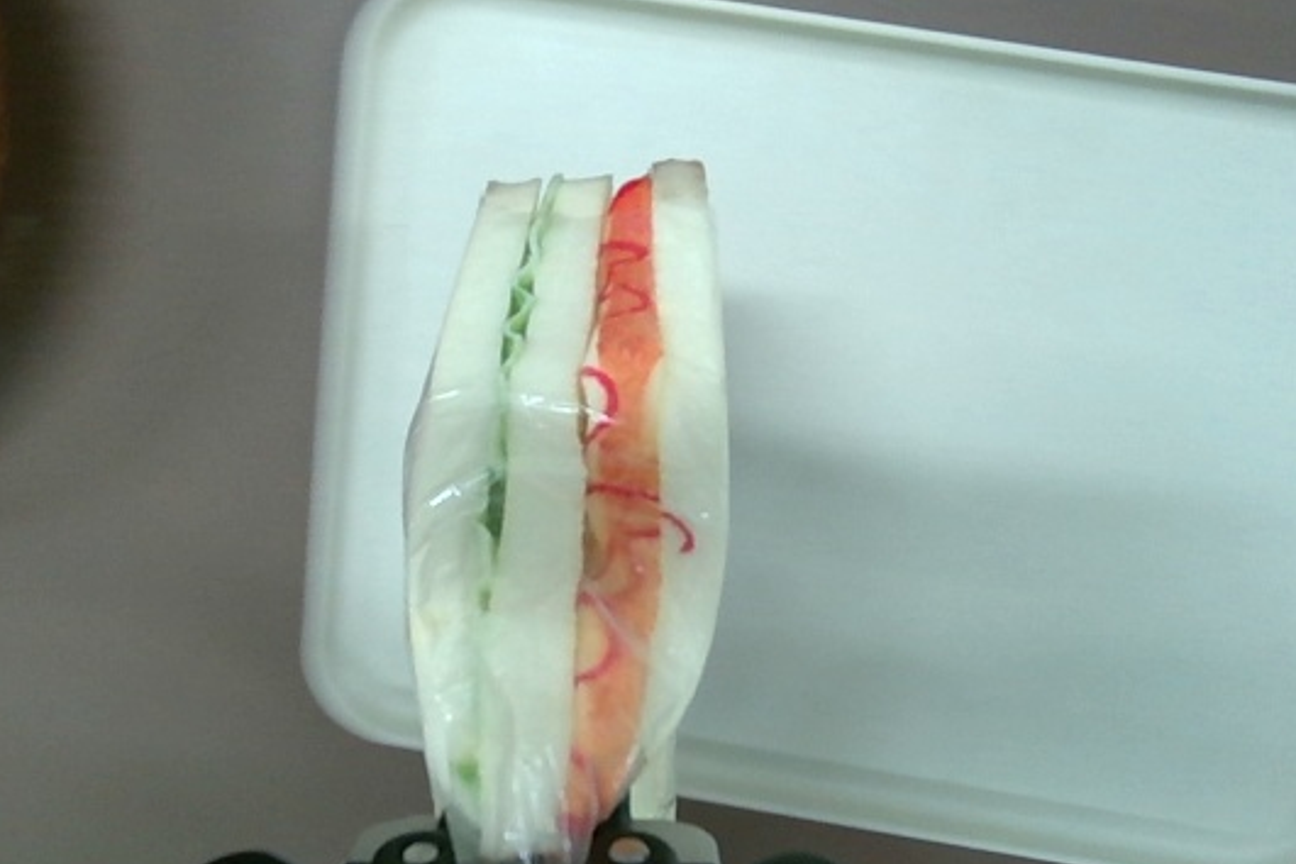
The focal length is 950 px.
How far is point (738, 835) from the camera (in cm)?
36.0
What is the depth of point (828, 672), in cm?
34.0
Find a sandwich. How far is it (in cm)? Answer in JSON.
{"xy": [572, 511], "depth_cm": 13.3}
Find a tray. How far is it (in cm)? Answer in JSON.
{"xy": [1058, 435], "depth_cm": 31.3}
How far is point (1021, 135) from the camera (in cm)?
29.3
